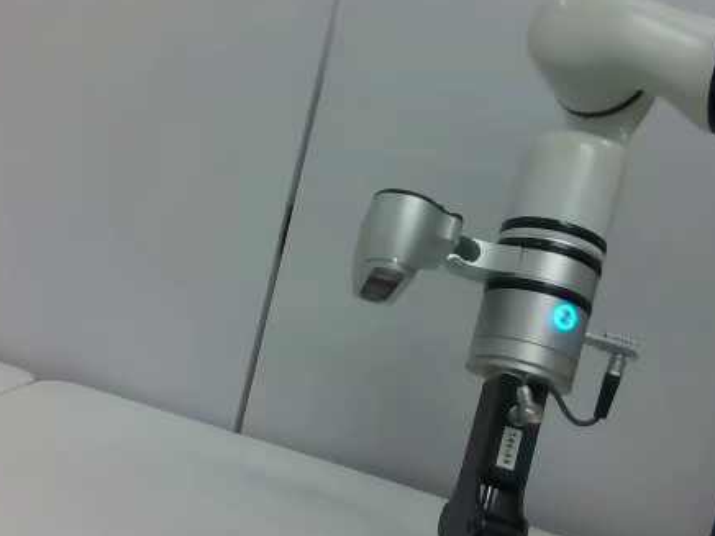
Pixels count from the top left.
**Question:** Distance of the spot at pixel <177, 30> from the lens? A rough figure will do. Say it as you would aloud.
**Answer:** eighty-two centimetres

**Question:** What's nearer the camera in this picture, the spot at pixel <346, 528> or the spot at pixel <176, 153>?
**Answer:** the spot at pixel <346, 528>

**Question:** What's the depth of the spot at pixel <627, 376> in this frame? A rough figure will do. Say it as you would aloud.
**Answer:** seventy-eight centimetres

**Question:** What is the direct line distance between the spot at pixel <277, 58> and the spot at pixel <176, 153>? A rough figure will do. Say it as you would aloud.
**Answer:** eleven centimetres

**Question:** Does the gap between the lens and the spot at pixel <486, 161> exceed 30 centimetres? Reply YES or NO.
**Answer:** YES

